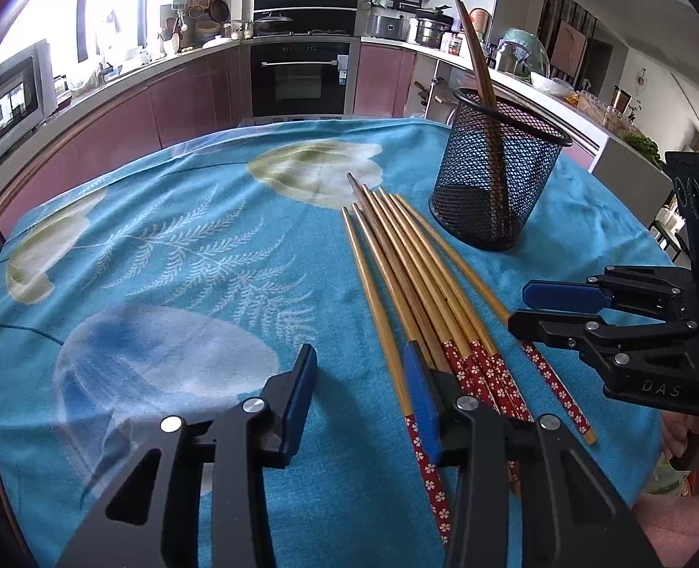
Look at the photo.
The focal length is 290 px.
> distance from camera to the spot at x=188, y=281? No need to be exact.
0.15 meters
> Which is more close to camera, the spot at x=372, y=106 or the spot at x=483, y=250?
The spot at x=483, y=250
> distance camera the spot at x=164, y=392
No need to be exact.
0.11 meters
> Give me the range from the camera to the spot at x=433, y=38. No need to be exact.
1.36 meters
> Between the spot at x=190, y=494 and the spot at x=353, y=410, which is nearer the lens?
The spot at x=190, y=494
